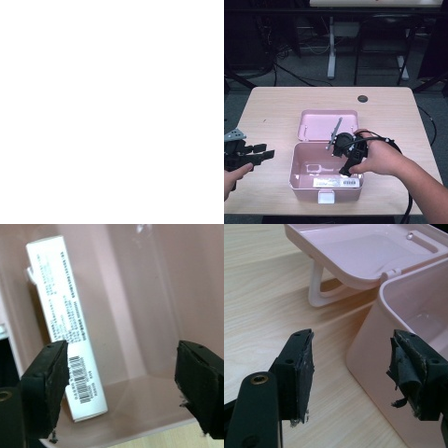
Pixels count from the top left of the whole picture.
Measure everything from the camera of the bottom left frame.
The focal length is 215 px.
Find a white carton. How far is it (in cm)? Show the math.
Location: (64, 317)
Opposite edges: (42, 239), (89, 417)
Apparent size = √((89 - 42)² + (417 - 239)²) = 184 px
Actual size ≈ 14.1 cm
Depth = focal length × actual size / apparent size = 215 × 14.1 / 184 = 16.5 cm
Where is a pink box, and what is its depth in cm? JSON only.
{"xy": [141, 387], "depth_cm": 22.3}
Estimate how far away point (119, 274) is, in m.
0.257
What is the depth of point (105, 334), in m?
0.260
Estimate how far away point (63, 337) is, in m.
0.164
